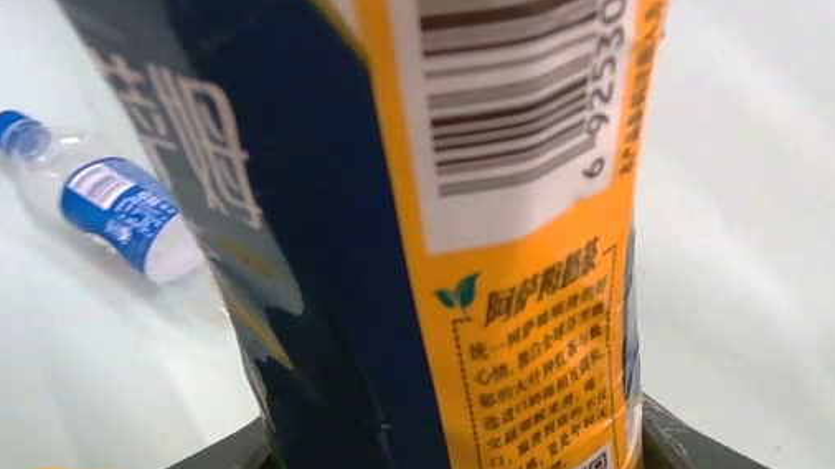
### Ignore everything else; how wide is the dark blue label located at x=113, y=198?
~5.3 centimetres

